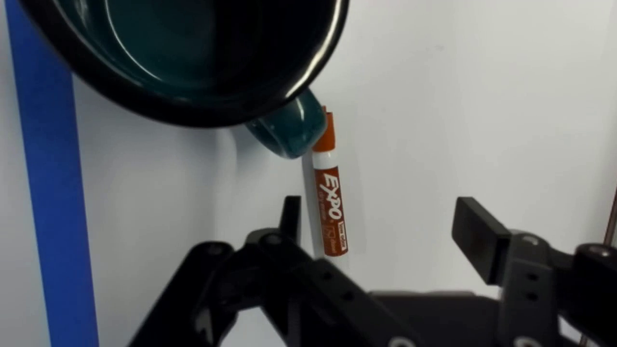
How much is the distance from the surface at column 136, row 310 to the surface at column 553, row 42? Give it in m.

0.377 meters

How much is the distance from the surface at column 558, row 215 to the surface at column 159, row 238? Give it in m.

0.361 meters

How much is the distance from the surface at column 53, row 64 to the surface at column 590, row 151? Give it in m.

0.437 meters

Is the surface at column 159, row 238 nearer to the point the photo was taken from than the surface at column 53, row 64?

no

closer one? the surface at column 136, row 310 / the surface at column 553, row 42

the surface at column 136, row 310

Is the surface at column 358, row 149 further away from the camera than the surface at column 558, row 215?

no

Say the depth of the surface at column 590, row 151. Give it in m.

0.346 meters

